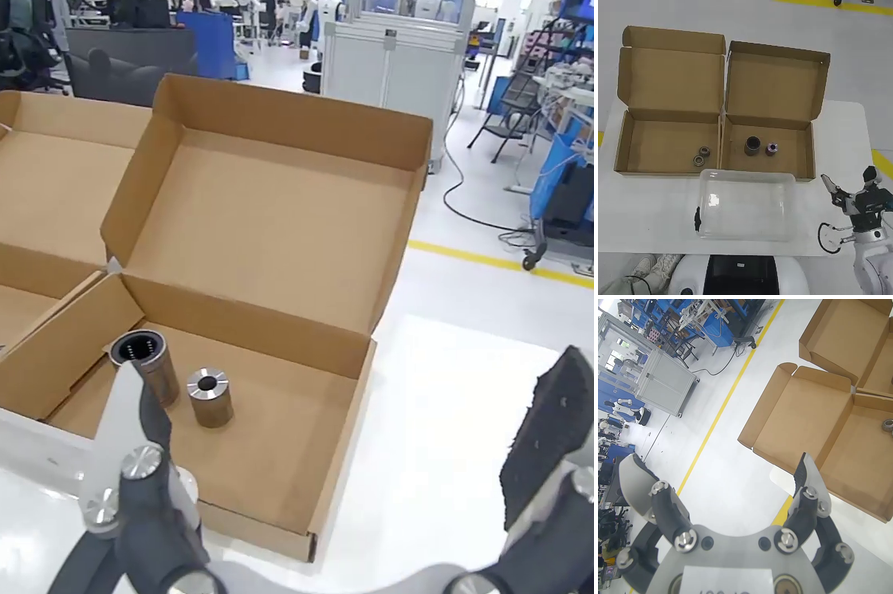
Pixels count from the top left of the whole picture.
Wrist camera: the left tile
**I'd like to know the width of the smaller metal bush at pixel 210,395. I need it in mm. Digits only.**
36

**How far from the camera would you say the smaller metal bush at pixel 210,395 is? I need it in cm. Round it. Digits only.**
35

